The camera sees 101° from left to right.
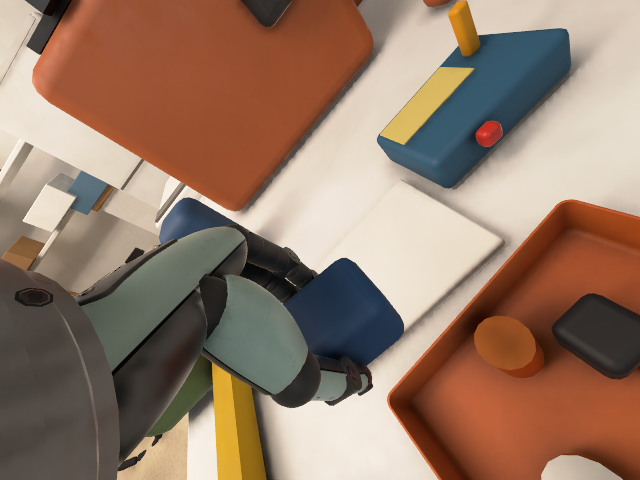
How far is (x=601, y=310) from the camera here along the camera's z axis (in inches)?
7.92

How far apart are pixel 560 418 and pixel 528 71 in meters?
0.38

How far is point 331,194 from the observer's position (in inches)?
23.27

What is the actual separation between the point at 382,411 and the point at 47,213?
11.098ft

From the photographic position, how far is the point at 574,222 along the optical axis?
0.857 feet

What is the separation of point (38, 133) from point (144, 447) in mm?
2431

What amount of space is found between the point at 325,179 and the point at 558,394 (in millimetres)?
532

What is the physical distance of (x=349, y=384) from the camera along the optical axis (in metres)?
0.10

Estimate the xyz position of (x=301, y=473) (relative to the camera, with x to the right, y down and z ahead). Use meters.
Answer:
(-0.024, 0.305, 0.345)

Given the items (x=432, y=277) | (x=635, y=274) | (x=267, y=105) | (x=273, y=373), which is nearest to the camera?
(x=273, y=373)

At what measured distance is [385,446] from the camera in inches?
11.63

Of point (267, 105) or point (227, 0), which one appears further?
point (267, 105)

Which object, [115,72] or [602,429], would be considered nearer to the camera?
[602,429]

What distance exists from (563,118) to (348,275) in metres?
0.40

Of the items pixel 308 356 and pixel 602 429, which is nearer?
pixel 308 356

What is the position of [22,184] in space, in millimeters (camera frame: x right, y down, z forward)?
(-3133, -584, 2776)

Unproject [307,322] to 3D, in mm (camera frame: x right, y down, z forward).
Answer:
(-6, 39, 123)

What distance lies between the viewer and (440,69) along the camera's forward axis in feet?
1.40

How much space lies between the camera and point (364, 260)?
0.42 m

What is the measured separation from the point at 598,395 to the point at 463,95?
0.37 meters

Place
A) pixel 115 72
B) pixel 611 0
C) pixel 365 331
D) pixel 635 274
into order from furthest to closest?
pixel 115 72 → pixel 611 0 → pixel 635 274 → pixel 365 331

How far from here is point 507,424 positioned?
23.7 cm

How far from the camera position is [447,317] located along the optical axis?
314 mm
